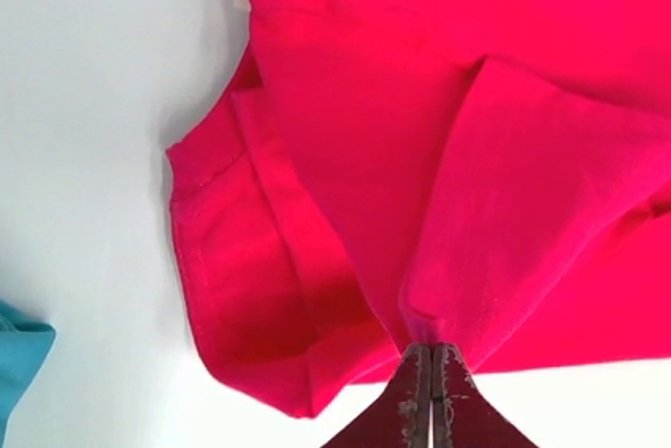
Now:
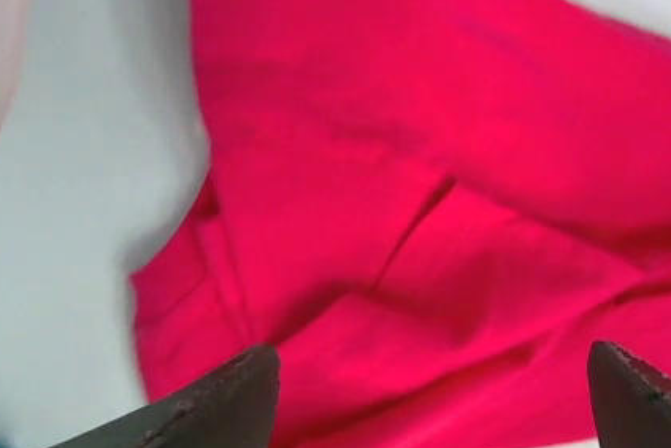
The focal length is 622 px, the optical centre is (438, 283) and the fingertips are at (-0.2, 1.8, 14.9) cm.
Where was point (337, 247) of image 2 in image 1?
[380, 127]
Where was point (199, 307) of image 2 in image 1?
[236, 183]
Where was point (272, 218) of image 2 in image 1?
[312, 94]
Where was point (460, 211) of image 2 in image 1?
[505, 92]
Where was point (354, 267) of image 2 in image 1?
[401, 145]
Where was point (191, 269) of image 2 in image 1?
[229, 143]
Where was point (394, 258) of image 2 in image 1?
[447, 137]
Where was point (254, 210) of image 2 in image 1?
[295, 90]
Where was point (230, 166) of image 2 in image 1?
[271, 48]
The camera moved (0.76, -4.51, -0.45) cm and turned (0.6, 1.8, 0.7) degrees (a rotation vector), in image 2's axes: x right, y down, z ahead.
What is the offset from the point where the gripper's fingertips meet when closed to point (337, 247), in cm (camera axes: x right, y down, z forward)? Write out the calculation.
Same point in image 1: (380, 127)
Lens distortion: small
With the camera's turn undone = (380, 127) rotated by (-0.6, -1.8, -0.7) degrees = (359, 134)
Parallax in y = 134 − 247 = -113 px
Pixels from centre = 134 − 283 = -149 px
Depth = (focal length × move down − pixels from centre × move ahead) ÷ parallax = (622 × (-4.51) − (-149) × (-0.45)) ÷ (-113) = (-2805.22 − 67.05) ÷ (-113) = -2872.27 ÷ (-113) = 25.4 cm
Right of the camera = (x − centre x) × depth ÷ focal length = (337 − 438) × 25.4 ÷ 622 = -4.1 cm
Down from the camera = (y − centre y) × depth ÷ focal length = (247 − 283) × 25.4 ÷ 622 = -1.5 cm
Offset = (right, down, depth) − fingertips = (-4.1, -1.5, 25.4) − (-0.2, 1.8, 14.9) = (-3.9, -3.3, 10.5) cm
Between the fingers? no
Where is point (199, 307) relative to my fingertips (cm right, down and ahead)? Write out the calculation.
Same point in image 1: (236, 183)
Lens distortion: small
With the camera's turn undone = (236, 183) rotated by (-0.6, -1.8, -0.7) degrees = (213, 191)
Parallax in y = 191 − 307 = -116 px
Pixels from centre = 191 − 283 = -92 px
Depth = (focal length × move down − pixels from centre × move ahead) ÷ parallax = (622 × (-4.51) − (-92) × (-0.45)) ÷ (-116) = (-2805.22 − 41.4) ÷ (-116) = -2846.62 ÷ (-116) = 24.5 cm
Right of the camera = (x − centre x) × depth ÷ focal length = (199 − 438) × 24.5 ÷ 622 = -9.4 cm
Down from the camera = (y − centre y) × depth ÷ focal length = (307 − 283) × 24.5 ÷ 622 = 0.9 cm
Offset = (right, down, depth) − fingertips = (-9.4, 0.9, 24.5) − (-0.2, 1.8, 14.9) = (-9.2, -0.9, 9.6) cm
Between the fingers? no
